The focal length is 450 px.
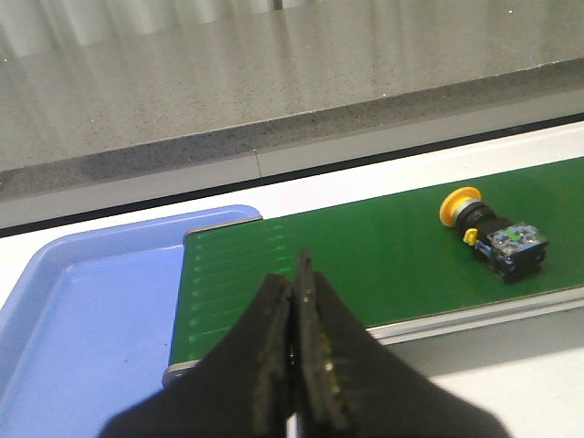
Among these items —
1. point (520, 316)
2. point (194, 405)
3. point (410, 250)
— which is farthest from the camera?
point (410, 250)

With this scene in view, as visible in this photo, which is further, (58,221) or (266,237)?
(58,221)

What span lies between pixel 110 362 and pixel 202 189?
26.7 centimetres

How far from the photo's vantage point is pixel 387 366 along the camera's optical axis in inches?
2.76

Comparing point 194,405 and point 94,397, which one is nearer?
point 194,405

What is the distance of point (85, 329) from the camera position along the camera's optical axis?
446 mm

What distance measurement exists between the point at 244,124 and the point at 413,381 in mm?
521

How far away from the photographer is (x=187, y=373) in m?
0.069

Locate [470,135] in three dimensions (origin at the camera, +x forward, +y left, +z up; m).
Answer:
(0.622, -0.246, 0.087)

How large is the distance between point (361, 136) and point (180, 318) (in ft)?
1.158

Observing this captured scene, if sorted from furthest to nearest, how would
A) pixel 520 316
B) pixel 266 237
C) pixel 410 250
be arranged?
pixel 266 237
pixel 410 250
pixel 520 316

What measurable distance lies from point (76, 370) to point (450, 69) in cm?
56.3

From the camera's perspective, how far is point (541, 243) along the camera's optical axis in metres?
0.314

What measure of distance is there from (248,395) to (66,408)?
1.284 feet

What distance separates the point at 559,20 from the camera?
2.321 ft

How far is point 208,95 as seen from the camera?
67.8 cm

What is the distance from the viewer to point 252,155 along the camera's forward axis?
1.954 feet

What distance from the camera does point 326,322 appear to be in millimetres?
84

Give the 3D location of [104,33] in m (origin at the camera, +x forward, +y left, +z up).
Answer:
(1.108, 0.462, 0.406)

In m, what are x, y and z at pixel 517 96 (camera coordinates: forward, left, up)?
(0.586, -0.292, 0.133)

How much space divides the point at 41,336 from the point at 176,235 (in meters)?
0.166

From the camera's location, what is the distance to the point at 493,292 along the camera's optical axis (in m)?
0.322

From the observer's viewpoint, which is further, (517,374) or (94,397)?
(94,397)
